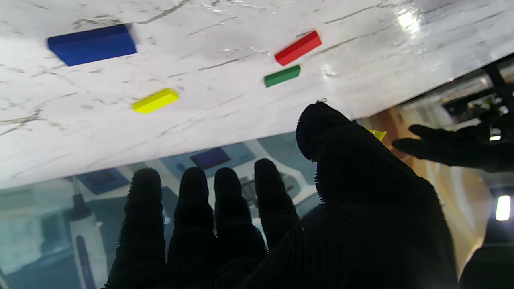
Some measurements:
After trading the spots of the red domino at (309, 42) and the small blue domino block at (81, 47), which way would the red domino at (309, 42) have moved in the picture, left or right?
left
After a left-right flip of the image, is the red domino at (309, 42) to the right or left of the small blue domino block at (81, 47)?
left
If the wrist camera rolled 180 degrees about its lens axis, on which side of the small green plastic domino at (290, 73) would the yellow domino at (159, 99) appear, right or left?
right
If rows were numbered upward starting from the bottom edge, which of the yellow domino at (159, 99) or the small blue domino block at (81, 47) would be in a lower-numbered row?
the yellow domino
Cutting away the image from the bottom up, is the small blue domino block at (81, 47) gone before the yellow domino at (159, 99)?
no
